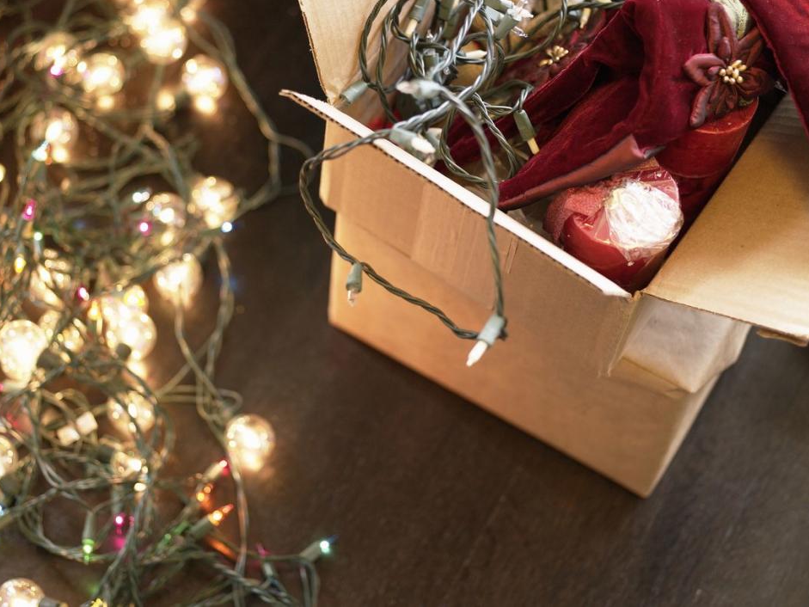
The red pillar candle located at x=619, y=223 and the inner box flap located at x=763, y=240 are 90 millimeters apart.
The width of the red pillar candle located at x=619, y=223 is 79 millimeters.
To fit around the velvet flower appliqué located at x=725, y=69, the fingers should spread 66 millimeters.
The inner box flap located at x=763, y=240 is at a depth of 1091 millimeters.
